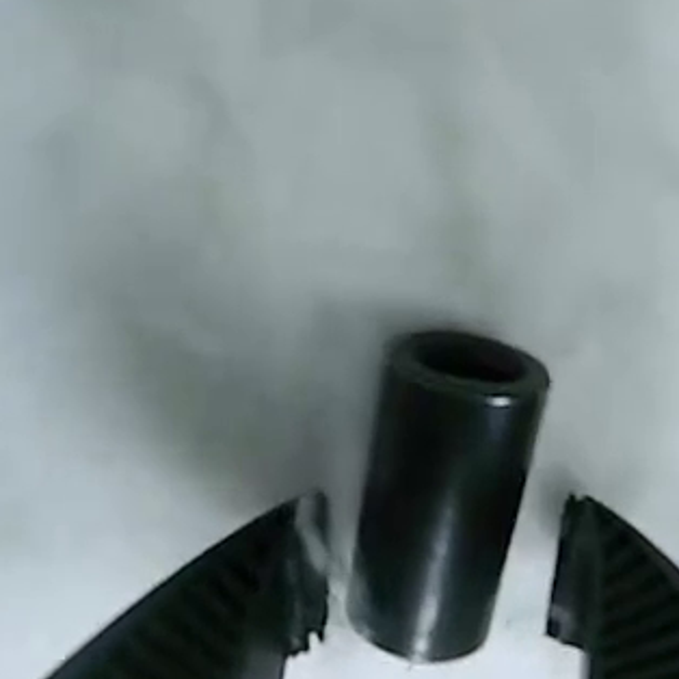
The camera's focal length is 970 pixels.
Am I right that the black sleeve is wider than 9.4 millimetres? Yes or no?
Answer:
yes
If you measured the black sleeve with a tape, what would you get along its longest side? No need to be exact.
Answer:
approx. 44 millimetres
Distance of the black sleeve from the lens? No need to be exact.
Answer:
approx. 123 millimetres
